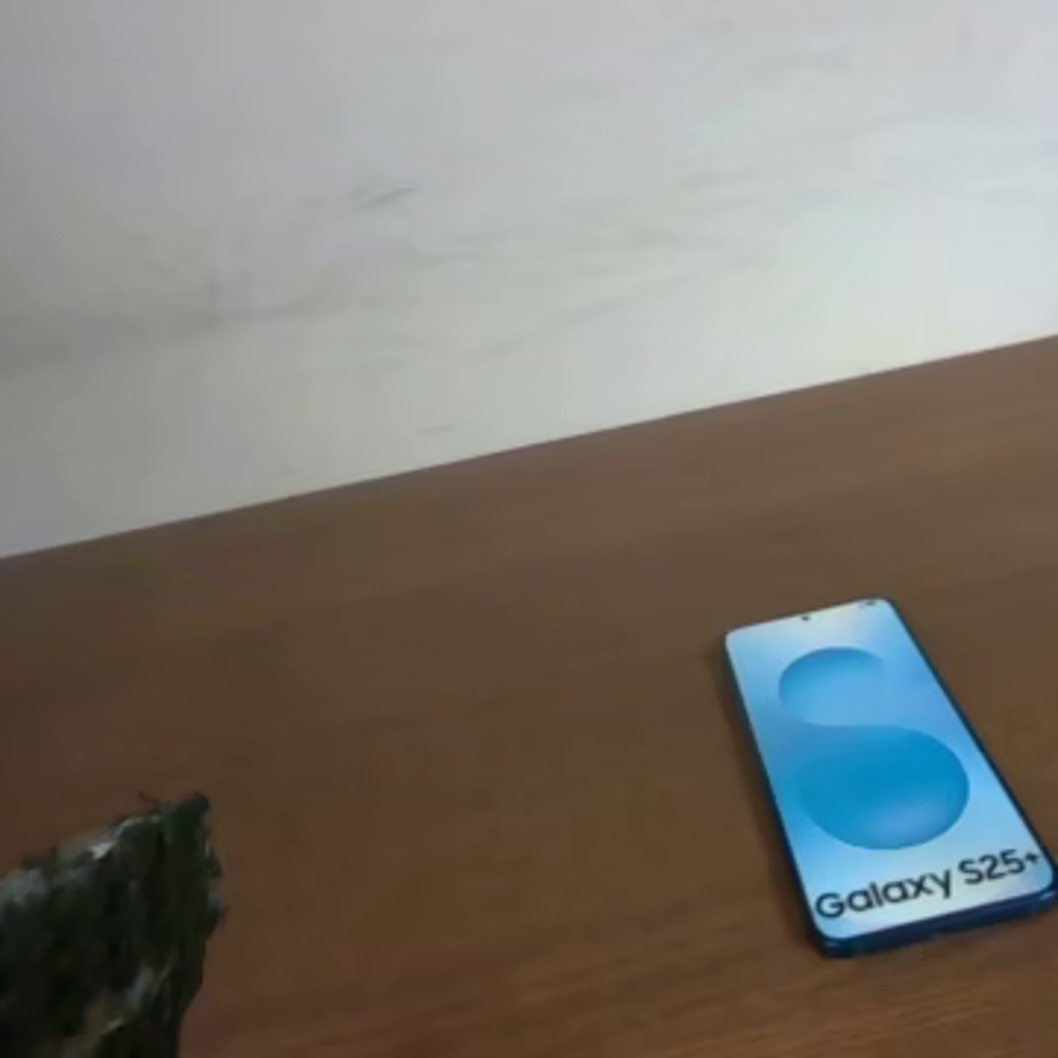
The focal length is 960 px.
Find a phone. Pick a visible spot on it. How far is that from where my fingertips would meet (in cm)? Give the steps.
Where the fingertips would meet: at (657, 869), depth ≈ 9.5 cm
Phone: at (915, 850), depth ≈ 29.5 cm
Forward = object depth - fingertip depth = 29.5 - 9.5 = 20.0 cm
Right of the fingertips ≈ 7.8 cm
Down from the fingertips ≈ 6.5 cm
Total distance = sqrt(forward^2 + right^2 + down^2) = sqrt(20.0^2 + 7.8^2 + 6.5^2) = 22.4 cm
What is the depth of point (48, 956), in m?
0.072
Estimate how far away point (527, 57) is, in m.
0.525
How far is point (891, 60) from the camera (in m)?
0.556
